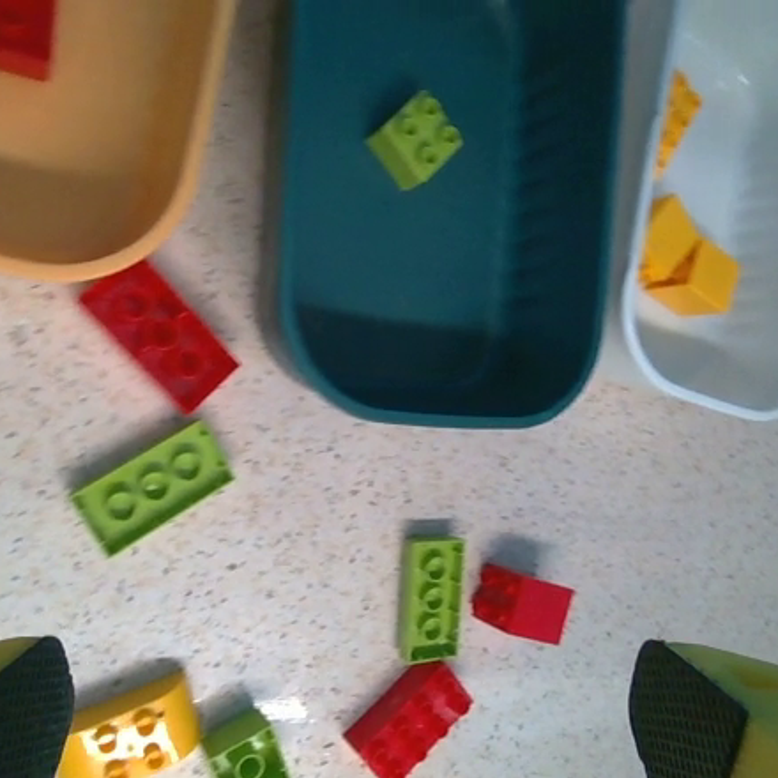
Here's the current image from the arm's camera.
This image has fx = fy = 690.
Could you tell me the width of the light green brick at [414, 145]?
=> Approximately 3.8 centimeters.
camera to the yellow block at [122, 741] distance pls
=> About 28.6 centimeters from the camera.
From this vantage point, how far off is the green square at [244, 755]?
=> Approximately 30.9 centimeters.
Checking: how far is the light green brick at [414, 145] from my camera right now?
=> Somewhere near 32.6 centimeters.
